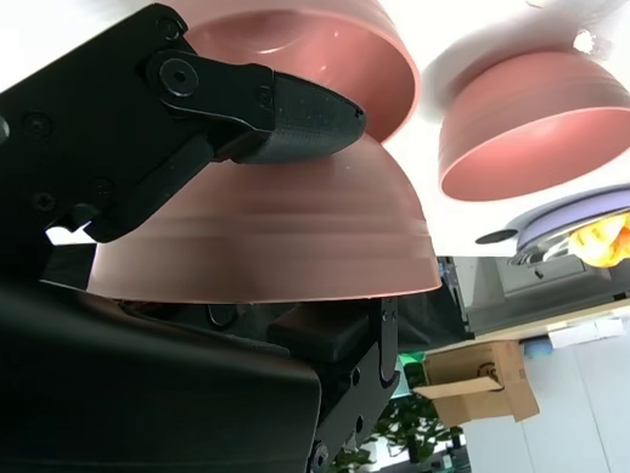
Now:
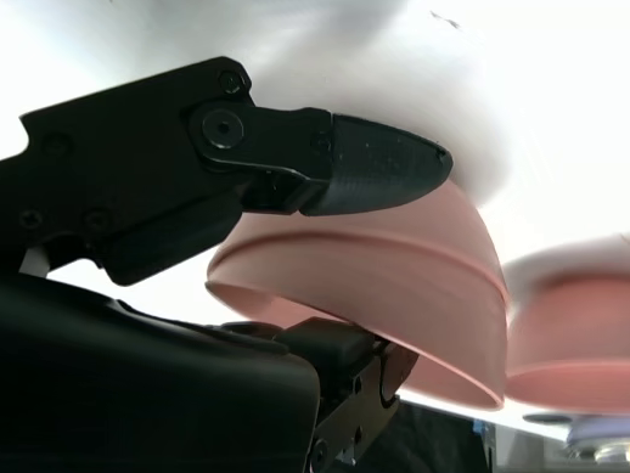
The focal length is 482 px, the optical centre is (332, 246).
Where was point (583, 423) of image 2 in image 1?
[527, 229]
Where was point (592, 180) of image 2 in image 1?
out of view
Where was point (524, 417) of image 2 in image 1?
[477, 241]
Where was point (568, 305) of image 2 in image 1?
[491, 88]
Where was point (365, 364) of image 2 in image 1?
on the gripper
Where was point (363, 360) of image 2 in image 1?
on the gripper
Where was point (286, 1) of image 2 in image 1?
out of view
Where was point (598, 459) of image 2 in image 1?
[546, 257]
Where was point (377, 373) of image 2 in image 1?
on the gripper
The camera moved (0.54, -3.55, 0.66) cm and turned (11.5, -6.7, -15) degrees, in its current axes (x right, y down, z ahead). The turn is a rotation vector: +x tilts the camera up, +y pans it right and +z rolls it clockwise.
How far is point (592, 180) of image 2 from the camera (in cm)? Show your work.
In image 1: out of view, so can't triangulate
Depth: about 18.8 cm
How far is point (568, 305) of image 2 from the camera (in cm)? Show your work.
In image 1: (491, 88)
Lens distortion: small
Without the rotation = (491, 88) rotated by (-11.5, 6.7, 15) degrees = (573, 237)
Parallax in y = 237 - 305 = -68 px
Pixels from centre = 237 - 246 = -9 px
Depth = (focal length * move down - pixels from centre * move ahead) / parallax = (482 * (-3.55) - (-9) * 0.66) / (-68) = (-1711.1 - (-5.94)) / (-68) = -1705.16 / (-68) = 25.1 cm
